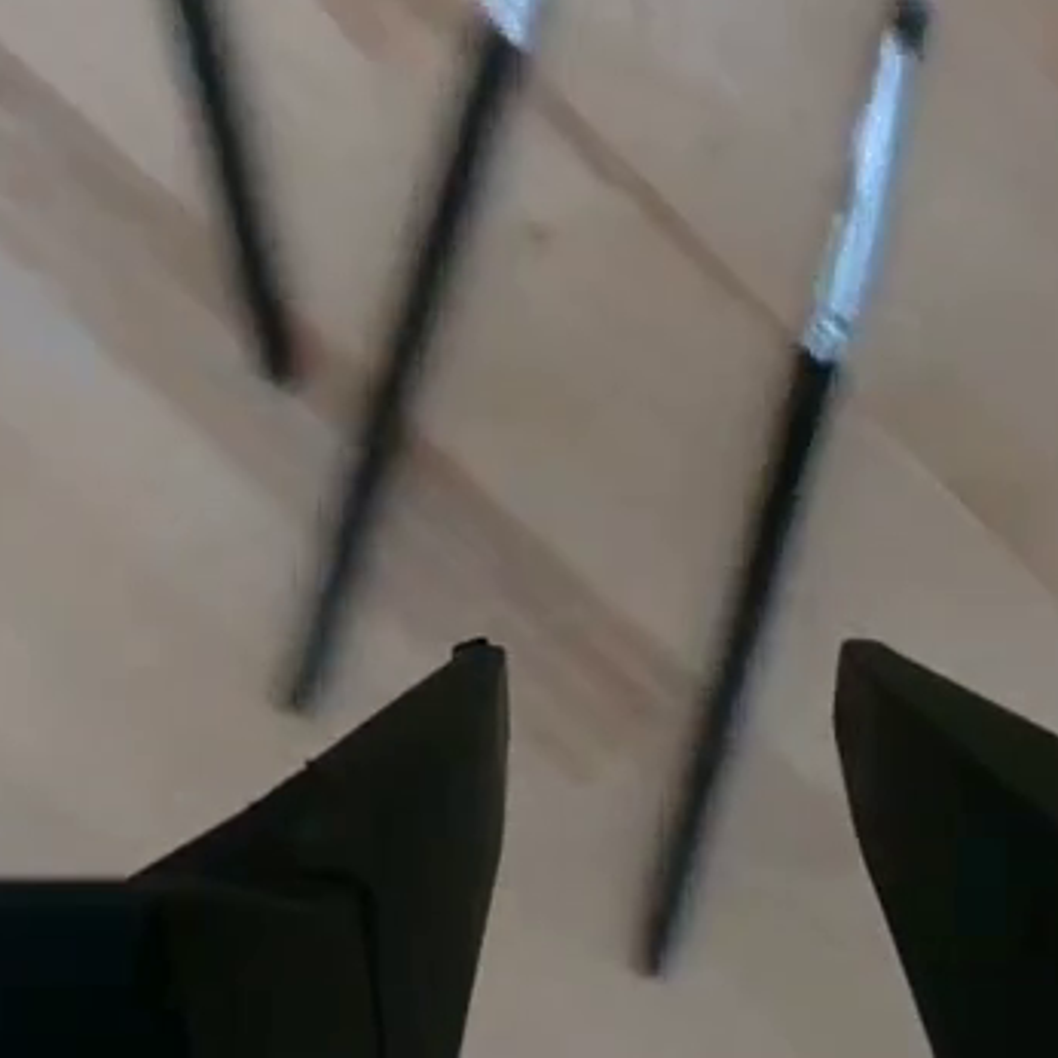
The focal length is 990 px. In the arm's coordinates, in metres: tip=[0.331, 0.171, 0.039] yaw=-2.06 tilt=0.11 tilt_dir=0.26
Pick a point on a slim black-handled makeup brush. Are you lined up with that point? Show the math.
Slim black-handled makeup brush: at (854, 252)
Going straight down, the gripper lands at: (660, 550)
Gap right in the picture: about 0.026 m
Gap up in the picture: about 0.045 m
Picture right, in the arm's axes = (cos(yaw), sin(yaw)) = (cos(-2.06), sin(-2.06)) = (-0.470, -0.883)
Picture up, in the arm's axes = (-sin(yaw), cos(yaw)) = (0.883, -0.470)
Move = gap right * picture right + gap up * picture up = 0.026 * (-0.470, -0.883) + 0.045 * (0.883, -0.470) = (0.028, -0.044) m
New position = tip + move = (0.331, 0.171) + (0.028, -0.044) = (0.359, 0.127) m
Distance to move = sqrt(0.028^2 + (-0.044)^2) = 0.052 m
Lined up (within 0.02 m)? 0.052 >= 0.02, so no
